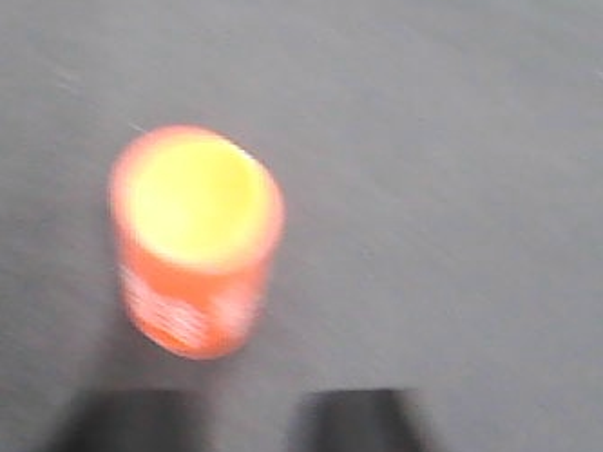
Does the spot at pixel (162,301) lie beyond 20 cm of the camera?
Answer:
yes
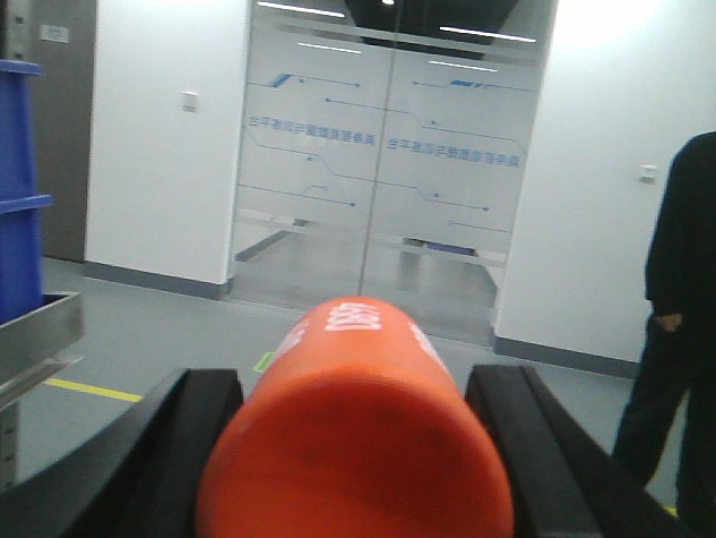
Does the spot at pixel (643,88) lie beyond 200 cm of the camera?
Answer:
yes
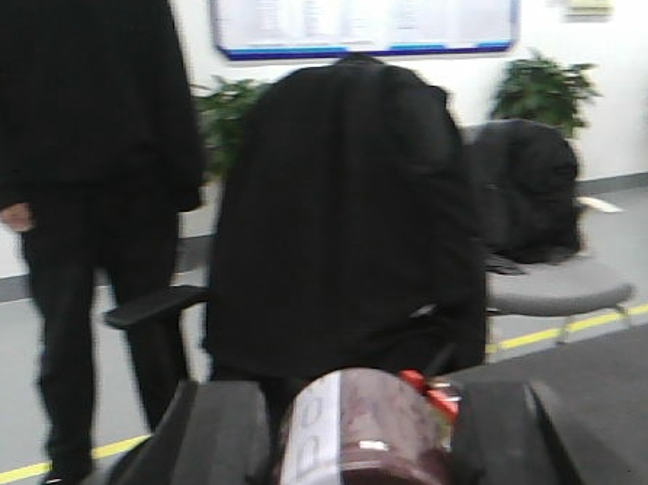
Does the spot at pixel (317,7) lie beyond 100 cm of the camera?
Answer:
yes
